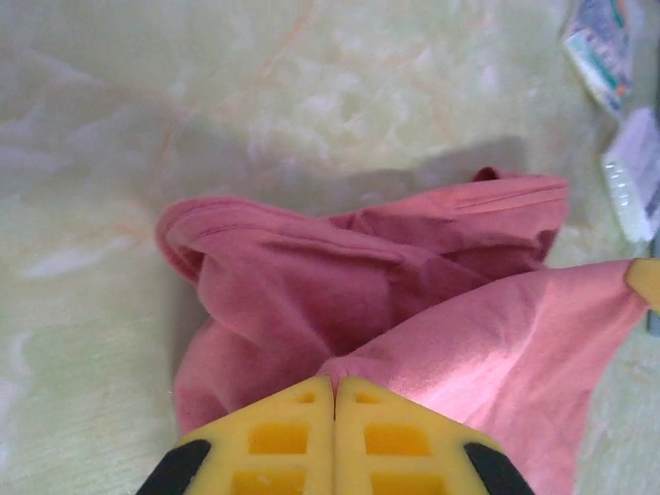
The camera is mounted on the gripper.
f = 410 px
<question>distance from camera to point x=635, y=429?</question>
<answer>Approx. 16.6 in.</answer>
<question>distance from camera to point x=125, y=417?</question>
<answer>Approx. 5.6 in.</answer>
<question>distance from camera to point x=261, y=210?</question>
<answer>Approx. 5.3 in.</answer>
<question>distance from camera to point x=356, y=126?</question>
<answer>Approx. 7.5 in.</answer>
<question>distance from camera to point x=209, y=144?</question>
<answer>Approx. 6.0 in.</answer>
<question>distance from camera to point x=195, y=274?</question>
<answer>Approx. 5.5 in.</answer>
<question>What's the z-distance of point x=61, y=293 from the camera?</question>
<answer>Approx. 5.1 in.</answer>
<question>Any idea how far point x=635, y=429 is from point x=209, y=144?</question>
<answer>Approx. 20.0 in.</answer>
